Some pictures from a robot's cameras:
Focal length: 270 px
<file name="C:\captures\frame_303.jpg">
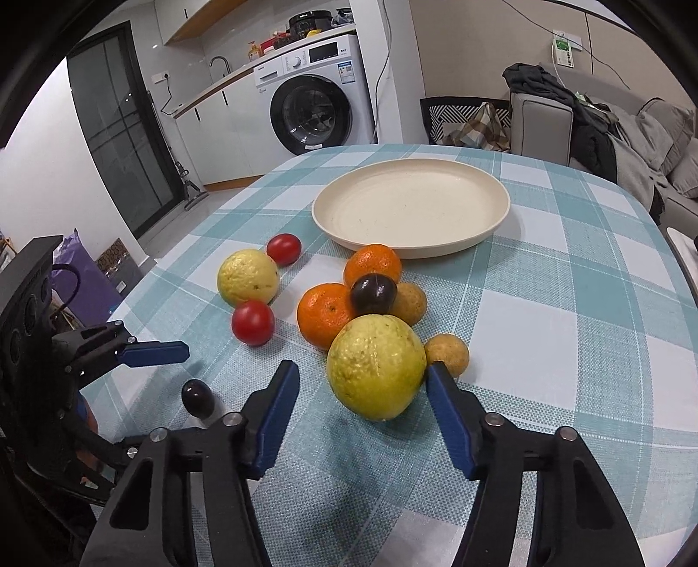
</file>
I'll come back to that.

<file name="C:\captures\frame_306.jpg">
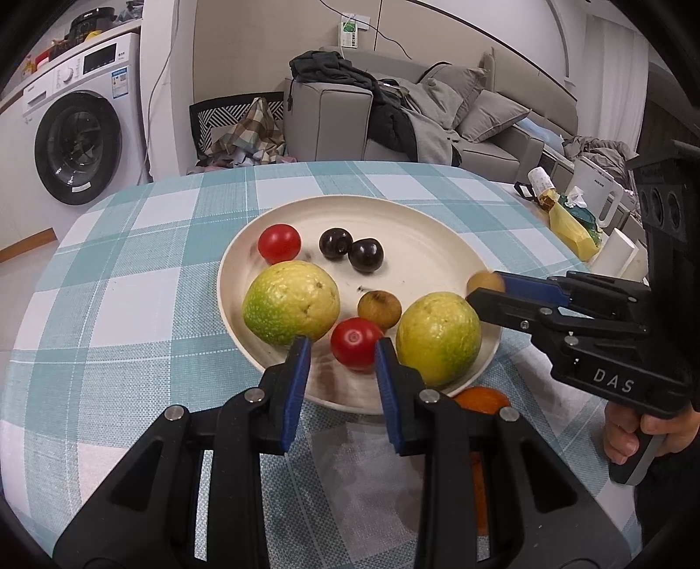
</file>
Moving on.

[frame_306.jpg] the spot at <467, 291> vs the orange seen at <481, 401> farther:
The spot at <467, 291>.
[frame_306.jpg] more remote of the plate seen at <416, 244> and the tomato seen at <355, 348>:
The plate.
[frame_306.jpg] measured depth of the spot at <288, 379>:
8.7 cm.
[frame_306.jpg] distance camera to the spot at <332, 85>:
72.0 cm.
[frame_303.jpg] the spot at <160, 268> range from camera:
30.8 cm.
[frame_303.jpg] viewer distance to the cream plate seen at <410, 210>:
26.1 cm.
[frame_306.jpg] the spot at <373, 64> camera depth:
116.6 cm.
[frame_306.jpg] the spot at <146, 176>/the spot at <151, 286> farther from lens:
The spot at <146, 176>.
